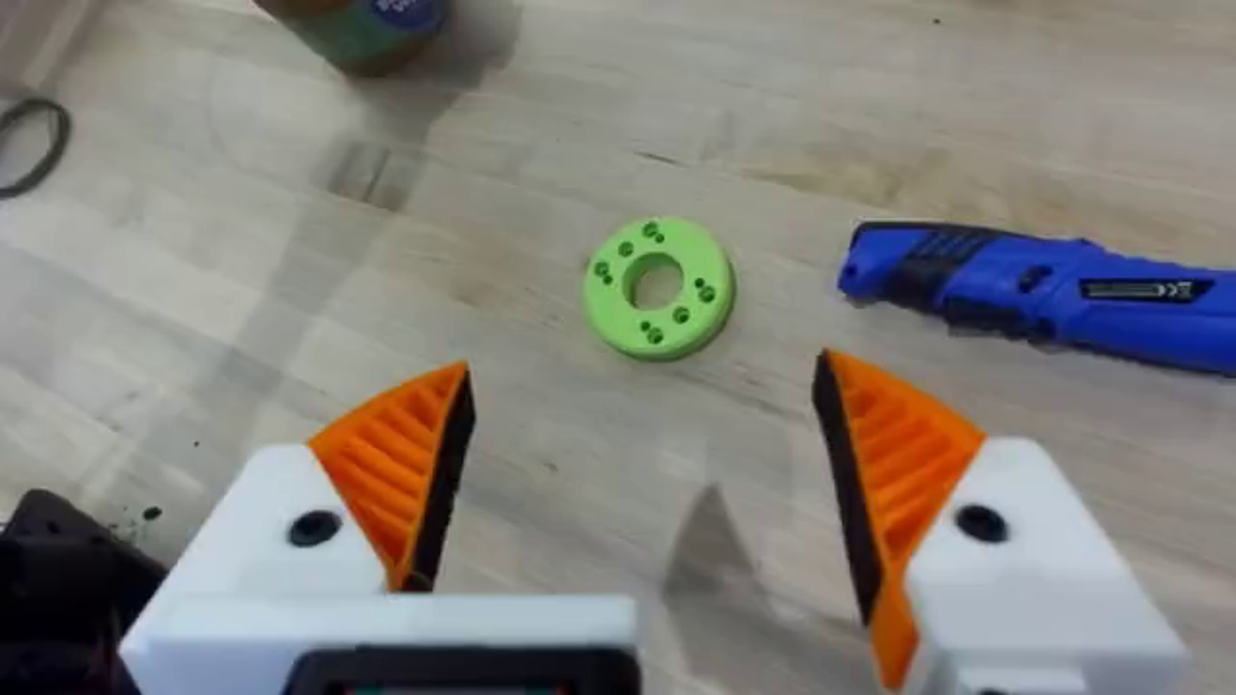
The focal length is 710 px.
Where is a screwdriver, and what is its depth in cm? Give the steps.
Pixel: (1043, 313)
Endpoints: (1033, 343), (1052, 239)
Apparent size = √((1052 - 1033)² + (343 - 239)²) = 106 px
Actual size ≈ 5.2 cm
Depth = focal length × actual size / apparent size = 710 × 5.2 / 106 = 34.8 cm
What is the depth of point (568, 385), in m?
0.436
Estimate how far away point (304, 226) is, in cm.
54.3
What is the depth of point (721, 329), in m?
0.419
